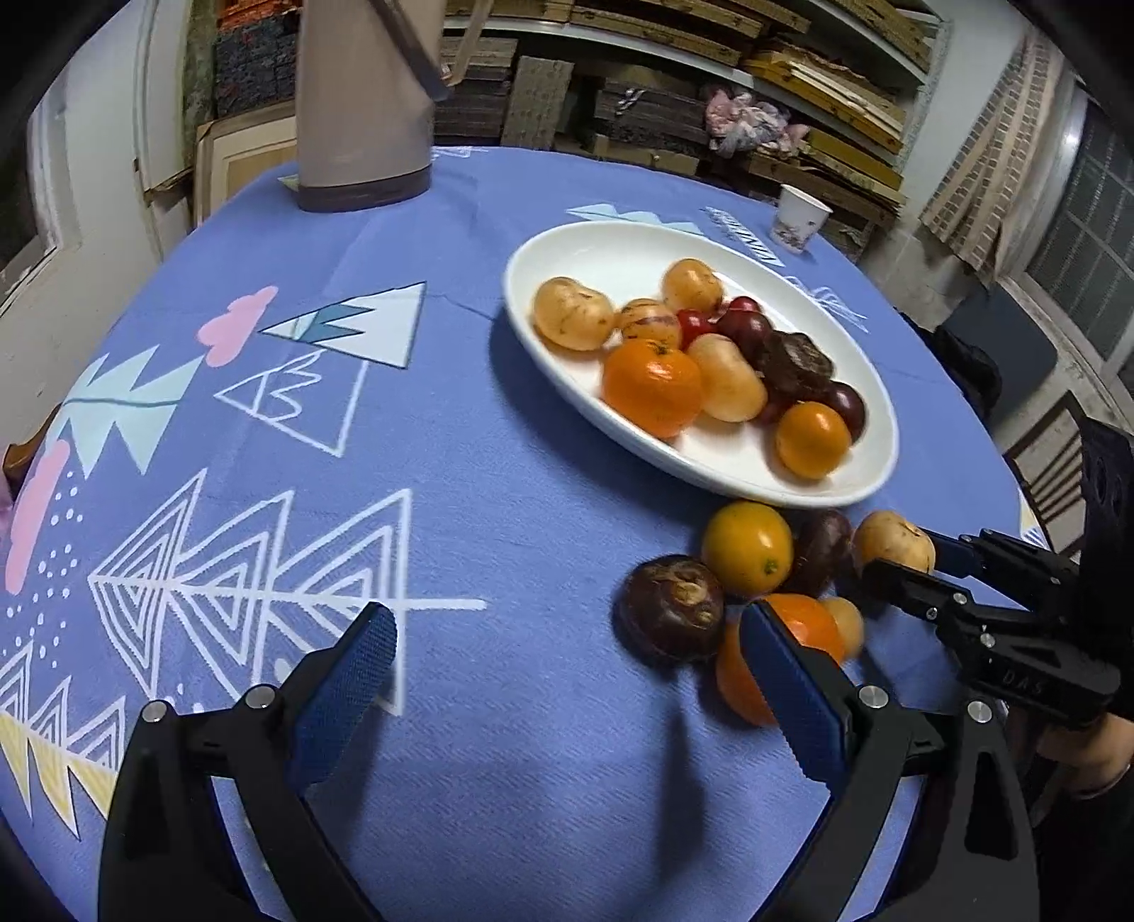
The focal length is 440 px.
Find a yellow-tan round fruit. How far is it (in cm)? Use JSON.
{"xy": [745, 545], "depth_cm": 14.6}
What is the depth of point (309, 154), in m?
0.28
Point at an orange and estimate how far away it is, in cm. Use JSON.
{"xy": [651, 382], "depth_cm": 16.9}
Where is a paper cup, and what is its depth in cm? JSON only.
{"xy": [801, 213], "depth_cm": 42.6}
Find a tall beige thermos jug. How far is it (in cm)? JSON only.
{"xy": [352, 145], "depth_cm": 28.2}
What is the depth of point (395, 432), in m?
0.18
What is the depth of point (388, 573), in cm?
14.7
